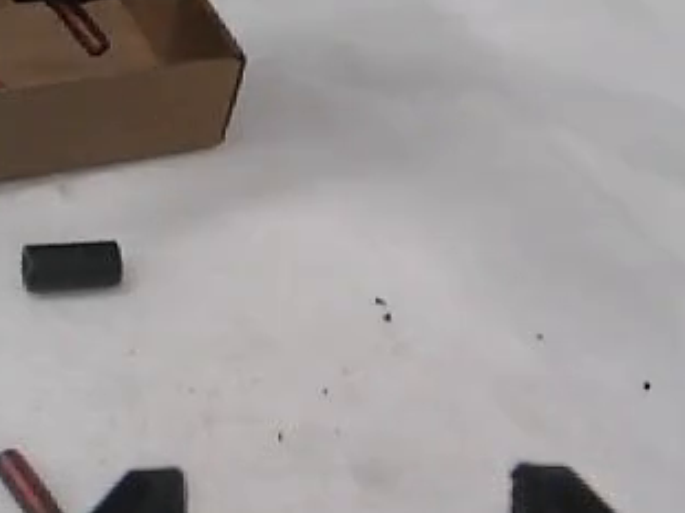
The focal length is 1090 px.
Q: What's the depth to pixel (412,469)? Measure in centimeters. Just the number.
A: 39.7
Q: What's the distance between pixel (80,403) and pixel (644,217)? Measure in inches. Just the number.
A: 11.7
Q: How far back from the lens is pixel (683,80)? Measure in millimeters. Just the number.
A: 641
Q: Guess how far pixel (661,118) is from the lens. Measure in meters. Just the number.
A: 0.607
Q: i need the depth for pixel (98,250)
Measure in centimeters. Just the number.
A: 40.5
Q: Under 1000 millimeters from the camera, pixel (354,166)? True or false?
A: true
